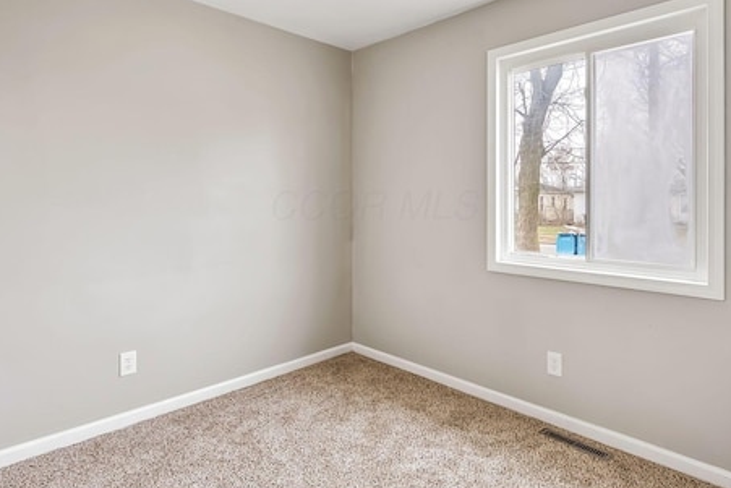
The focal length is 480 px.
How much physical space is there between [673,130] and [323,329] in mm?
2520

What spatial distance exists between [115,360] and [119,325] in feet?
0.59

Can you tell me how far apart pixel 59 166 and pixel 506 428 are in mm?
2564

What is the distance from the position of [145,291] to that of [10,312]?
58 centimetres

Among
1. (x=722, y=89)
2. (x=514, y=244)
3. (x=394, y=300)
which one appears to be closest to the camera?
(x=722, y=89)

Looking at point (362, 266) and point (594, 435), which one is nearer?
point (594, 435)

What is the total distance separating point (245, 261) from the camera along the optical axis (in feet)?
10.0

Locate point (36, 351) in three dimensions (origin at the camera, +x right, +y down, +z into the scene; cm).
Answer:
(-151, 48, 228)

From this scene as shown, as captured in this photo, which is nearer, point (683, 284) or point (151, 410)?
point (683, 284)

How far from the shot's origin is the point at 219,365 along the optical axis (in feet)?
9.75

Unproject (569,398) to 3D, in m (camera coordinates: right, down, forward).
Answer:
(1.06, 0.79, 2.52)

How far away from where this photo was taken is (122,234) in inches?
98.3

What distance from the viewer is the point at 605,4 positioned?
2.19m

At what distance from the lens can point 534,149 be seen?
8.71 ft

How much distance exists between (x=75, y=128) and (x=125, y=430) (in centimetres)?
153

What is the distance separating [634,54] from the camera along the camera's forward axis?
2.20 meters

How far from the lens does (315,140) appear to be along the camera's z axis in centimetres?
337

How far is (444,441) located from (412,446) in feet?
0.56

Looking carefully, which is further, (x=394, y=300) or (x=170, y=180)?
(x=394, y=300)

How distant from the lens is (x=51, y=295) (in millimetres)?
2295

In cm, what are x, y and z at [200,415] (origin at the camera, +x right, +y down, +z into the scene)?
(-90, 92, 270)

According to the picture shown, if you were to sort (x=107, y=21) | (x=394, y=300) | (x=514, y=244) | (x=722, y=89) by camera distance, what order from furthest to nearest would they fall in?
(x=394, y=300) > (x=514, y=244) > (x=107, y=21) > (x=722, y=89)

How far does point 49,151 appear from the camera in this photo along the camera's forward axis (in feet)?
7.31
